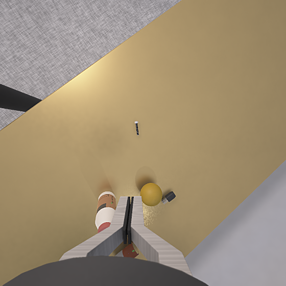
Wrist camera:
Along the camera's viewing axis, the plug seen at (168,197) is 407 millimetres out.
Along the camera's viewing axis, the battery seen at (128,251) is 384 millimetres out.
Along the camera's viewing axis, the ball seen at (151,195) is 351 millimetres out.
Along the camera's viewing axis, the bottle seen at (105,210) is 294 millimetres out.
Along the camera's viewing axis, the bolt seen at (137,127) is 372 millimetres out.
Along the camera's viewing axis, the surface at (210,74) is 409 millimetres out.
